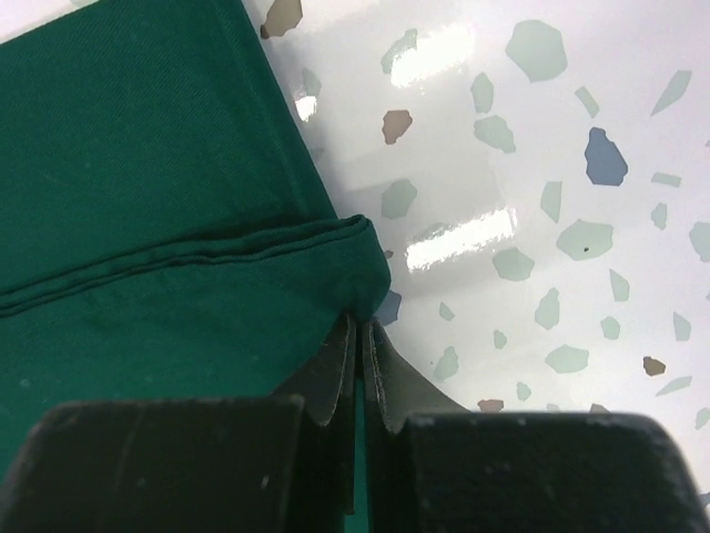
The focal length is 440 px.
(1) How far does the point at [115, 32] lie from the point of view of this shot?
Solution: 12.0 centimetres.
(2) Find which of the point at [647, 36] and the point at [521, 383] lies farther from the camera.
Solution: The point at [521, 383].
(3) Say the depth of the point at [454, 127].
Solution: 13.6 centimetres.
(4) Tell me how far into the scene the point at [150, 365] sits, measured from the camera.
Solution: 16.3 centimetres.
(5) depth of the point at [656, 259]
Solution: 15.7 centimetres.
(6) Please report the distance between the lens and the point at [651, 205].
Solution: 14.9 centimetres.
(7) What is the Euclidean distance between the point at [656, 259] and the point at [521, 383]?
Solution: 6.8 centimetres.
